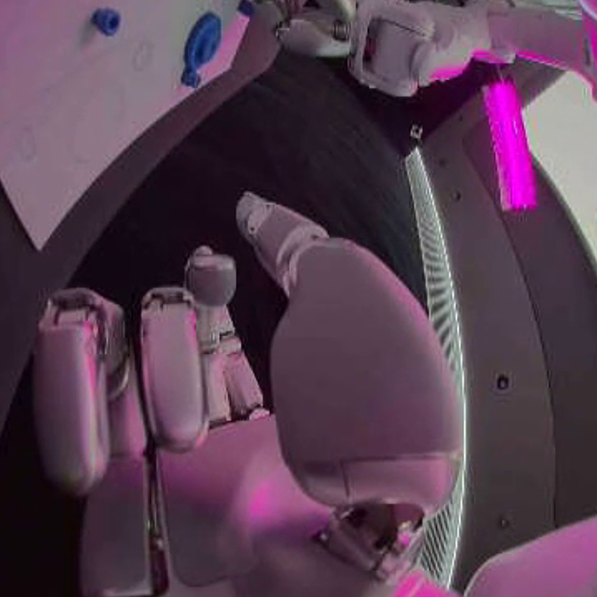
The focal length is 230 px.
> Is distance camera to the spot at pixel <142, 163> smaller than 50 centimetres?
yes
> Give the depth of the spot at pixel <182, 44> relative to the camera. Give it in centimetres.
~16.0 centimetres
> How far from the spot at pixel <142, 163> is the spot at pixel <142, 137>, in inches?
~1.8 inches
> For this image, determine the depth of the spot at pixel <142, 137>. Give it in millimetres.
~217 millimetres
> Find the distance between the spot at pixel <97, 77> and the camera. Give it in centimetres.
~8.8 centimetres
